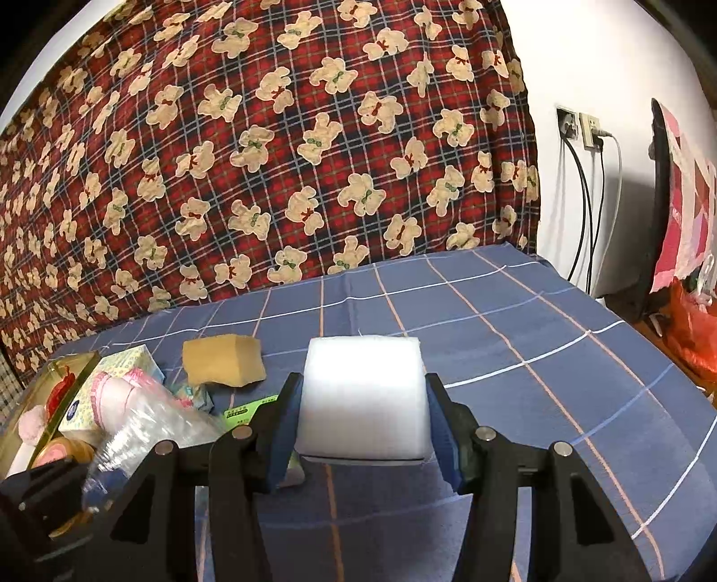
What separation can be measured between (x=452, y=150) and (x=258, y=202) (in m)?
0.33

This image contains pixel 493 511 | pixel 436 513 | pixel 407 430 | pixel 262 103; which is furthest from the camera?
pixel 262 103

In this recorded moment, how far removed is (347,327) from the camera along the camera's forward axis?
0.31 m

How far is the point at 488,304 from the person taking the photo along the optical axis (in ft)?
1.00

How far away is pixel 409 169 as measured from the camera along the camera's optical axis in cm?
39.4

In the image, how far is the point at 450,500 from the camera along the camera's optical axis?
0.13 metres

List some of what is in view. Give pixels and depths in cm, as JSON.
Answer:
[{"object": "white foam block", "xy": [363, 399], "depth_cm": 10.6}, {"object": "blue checked sheet", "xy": [516, 358], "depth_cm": 21.9}]

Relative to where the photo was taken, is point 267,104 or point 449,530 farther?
point 267,104

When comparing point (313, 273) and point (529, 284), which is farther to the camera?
point (313, 273)

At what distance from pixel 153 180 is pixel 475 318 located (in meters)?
0.52

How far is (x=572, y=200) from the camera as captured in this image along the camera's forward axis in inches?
17.80

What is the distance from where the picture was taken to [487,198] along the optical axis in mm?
438

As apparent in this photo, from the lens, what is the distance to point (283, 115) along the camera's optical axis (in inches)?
12.98

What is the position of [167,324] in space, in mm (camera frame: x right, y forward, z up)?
(-332, 386, -28)

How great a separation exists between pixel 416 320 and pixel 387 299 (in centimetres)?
6.4

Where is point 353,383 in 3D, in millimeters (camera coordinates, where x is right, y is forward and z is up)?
(-3, 111, -31)

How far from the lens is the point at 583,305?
254mm

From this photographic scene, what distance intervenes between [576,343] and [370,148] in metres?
0.38
